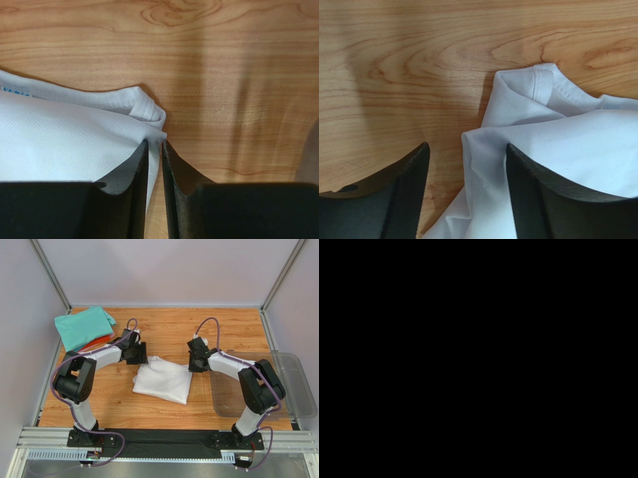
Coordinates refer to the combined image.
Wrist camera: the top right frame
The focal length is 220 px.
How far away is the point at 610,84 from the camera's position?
0.193 metres

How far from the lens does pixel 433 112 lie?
146mm

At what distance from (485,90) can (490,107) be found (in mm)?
14

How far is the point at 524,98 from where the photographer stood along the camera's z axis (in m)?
0.147

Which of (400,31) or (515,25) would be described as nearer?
(400,31)

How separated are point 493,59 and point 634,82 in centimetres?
14.4

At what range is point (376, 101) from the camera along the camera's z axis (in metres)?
0.130

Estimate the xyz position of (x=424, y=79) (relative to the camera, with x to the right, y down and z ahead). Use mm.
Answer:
(-35, -25, 136)

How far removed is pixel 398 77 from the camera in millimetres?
130

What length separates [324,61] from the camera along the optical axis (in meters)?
0.114

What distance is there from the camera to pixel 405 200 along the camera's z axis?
9.3cm

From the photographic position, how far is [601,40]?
0.173 metres

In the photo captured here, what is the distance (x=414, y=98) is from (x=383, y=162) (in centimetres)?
5.0

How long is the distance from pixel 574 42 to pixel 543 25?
0.099ft

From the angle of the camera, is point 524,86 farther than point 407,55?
Yes

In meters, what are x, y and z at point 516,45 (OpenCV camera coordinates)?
(0.026, -0.051, 0.150)
